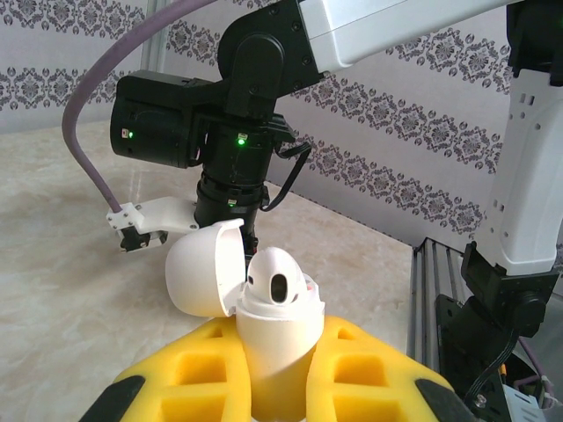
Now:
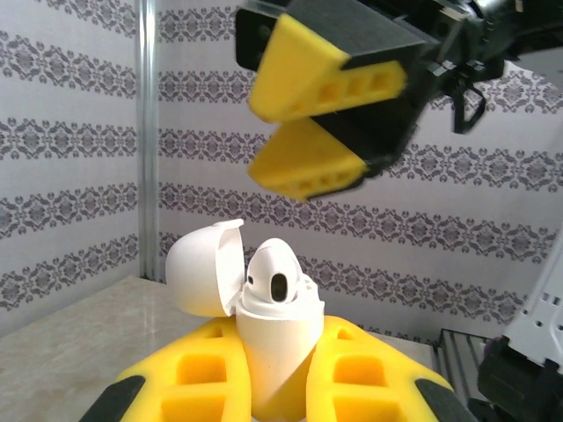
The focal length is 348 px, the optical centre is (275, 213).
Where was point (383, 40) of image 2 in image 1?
out of view
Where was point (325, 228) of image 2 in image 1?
[343, 111]
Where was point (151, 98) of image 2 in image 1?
out of view
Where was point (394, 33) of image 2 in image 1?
out of view
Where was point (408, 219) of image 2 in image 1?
[433, 120]
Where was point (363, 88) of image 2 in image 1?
out of view
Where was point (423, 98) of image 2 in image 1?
moved
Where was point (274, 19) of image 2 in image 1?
out of view
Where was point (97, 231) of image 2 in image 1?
[94, 53]
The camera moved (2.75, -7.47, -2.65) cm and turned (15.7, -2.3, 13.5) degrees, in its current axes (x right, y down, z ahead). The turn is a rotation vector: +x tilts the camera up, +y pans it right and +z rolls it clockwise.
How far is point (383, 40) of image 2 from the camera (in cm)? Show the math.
Match in image 1: out of view, so can't triangulate
Depth by eye ≈ 12.9 cm
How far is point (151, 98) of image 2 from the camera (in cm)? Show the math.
Match in image 1: out of view, so can't triangulate
Depth by eye ≈ 83.8 cm
